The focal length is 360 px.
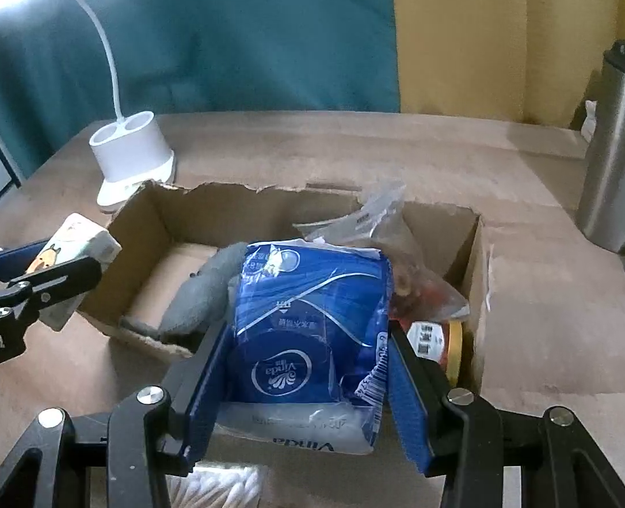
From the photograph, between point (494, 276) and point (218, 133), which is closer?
point (494, 276)

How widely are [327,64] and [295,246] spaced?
1.188ft

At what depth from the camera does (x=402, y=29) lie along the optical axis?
0.335m

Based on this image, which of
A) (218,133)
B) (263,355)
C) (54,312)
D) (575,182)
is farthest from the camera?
(218,133)

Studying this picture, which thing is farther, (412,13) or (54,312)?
(412,13)

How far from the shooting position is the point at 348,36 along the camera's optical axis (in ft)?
1.198

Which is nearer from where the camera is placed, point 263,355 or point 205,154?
point 263,355

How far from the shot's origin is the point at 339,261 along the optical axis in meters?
0.126

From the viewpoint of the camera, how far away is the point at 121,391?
8.61 inches

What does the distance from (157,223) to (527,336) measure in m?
0.305

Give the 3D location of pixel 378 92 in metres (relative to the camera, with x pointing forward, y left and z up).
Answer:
(0.420, -0.087, 0.208)

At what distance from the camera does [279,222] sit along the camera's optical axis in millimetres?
251

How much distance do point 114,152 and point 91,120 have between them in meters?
0.359

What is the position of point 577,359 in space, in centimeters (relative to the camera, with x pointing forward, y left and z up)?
(18.1, -17.7, -7.3)

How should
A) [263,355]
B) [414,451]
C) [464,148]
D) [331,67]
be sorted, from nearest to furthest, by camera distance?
[414,451] < [263,355] < [464,148] < [331,67]

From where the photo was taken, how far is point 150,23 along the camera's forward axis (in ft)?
1.301

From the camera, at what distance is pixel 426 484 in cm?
15.6

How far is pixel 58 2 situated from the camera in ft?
1.195

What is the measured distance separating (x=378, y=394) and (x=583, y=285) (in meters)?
0.219

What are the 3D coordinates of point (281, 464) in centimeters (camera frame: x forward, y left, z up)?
(17.8, 1.7, -12.1)

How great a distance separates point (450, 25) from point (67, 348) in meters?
0.499

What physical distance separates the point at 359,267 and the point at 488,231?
0.198 m

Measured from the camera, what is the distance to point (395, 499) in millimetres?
154
